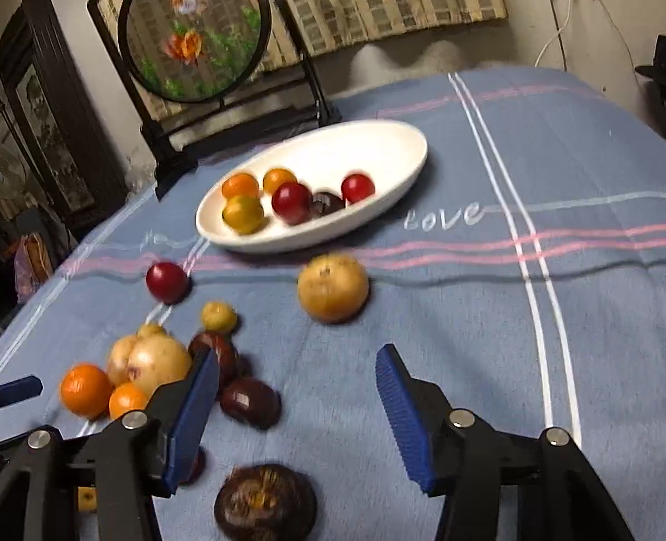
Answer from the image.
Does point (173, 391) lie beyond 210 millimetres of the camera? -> No
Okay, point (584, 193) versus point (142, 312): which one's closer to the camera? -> Point (584, 193)
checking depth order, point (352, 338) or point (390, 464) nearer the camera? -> Point (390, 464)
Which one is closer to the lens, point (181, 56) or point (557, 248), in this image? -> Point (557, 248)
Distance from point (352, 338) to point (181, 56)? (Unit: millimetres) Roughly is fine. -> Approx. 566 millimetres
